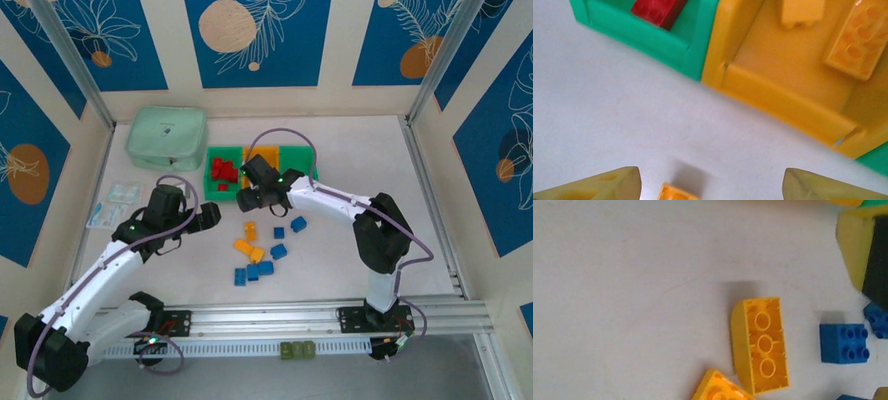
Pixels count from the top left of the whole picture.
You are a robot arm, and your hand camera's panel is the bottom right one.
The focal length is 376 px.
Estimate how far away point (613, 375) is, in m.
0.23
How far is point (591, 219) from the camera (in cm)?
24.1
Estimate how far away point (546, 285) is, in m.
0.22
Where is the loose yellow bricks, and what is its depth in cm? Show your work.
Location: (760, 344)
Edge pixels: (752, 298), (763, 393)
Apparent span = sqrt((763 - 752)^2 + (393 - 298)^2) = 96 px
Real span: about 6.5 cm
Depth = focal length * real span / apparent span = 376 * 6.5 / 96 = 25.5 cm
